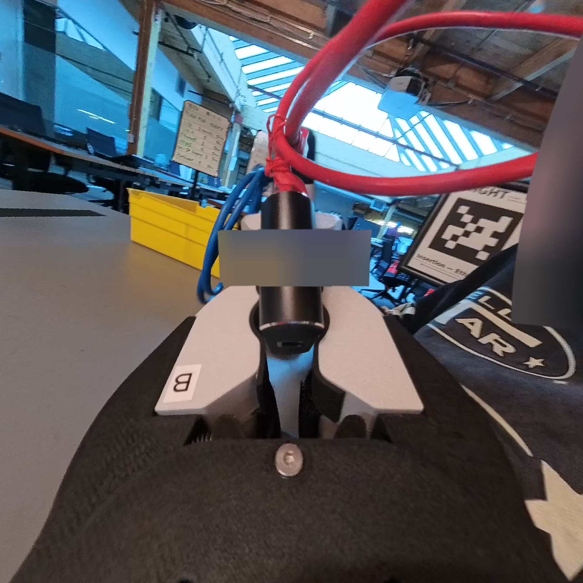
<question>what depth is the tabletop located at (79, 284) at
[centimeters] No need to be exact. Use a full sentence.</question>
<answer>The tabletop located at (79, 284) appears at a camera distance of 30 centimeters.</answer>
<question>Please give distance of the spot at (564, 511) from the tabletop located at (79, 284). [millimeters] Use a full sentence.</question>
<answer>From the spot at (564, 511) to the tabletop located at (79, 284) it is 440 millimeters.</answer>
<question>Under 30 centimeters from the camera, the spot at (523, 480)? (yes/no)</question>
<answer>Yes.</answer>
